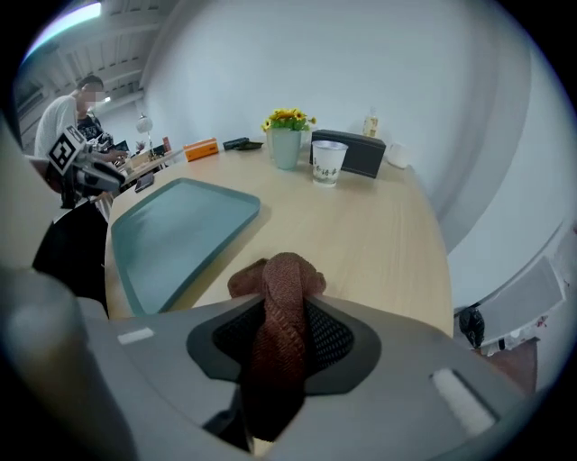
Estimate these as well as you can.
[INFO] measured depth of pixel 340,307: 73 millimetres.
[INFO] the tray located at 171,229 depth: 199 millimetres.
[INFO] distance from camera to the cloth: 89 millimetres.
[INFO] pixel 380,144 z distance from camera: 280 millimetres.
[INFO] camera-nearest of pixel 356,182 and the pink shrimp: Pink shrimp not visible.
